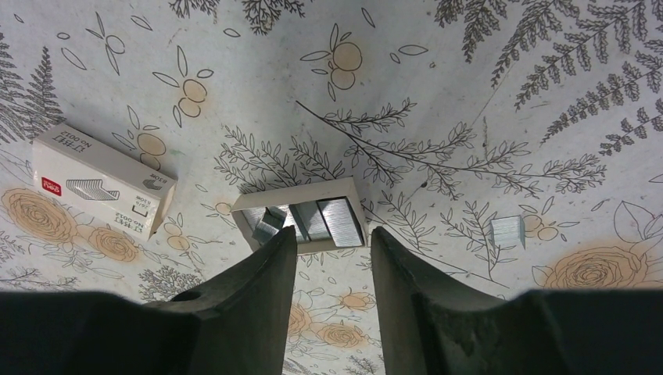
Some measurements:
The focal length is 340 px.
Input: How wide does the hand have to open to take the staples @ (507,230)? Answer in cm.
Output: The staples @ (507,230): about 1.5 cm.
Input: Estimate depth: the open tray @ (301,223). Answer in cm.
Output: Roughly 15.1 cm.
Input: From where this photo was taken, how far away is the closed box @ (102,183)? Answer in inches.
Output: Estimated at 5.7 in.
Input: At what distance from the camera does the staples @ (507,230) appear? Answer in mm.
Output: Approximately 151 mm.
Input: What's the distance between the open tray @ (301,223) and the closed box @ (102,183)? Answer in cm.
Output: About 8.7 cm.
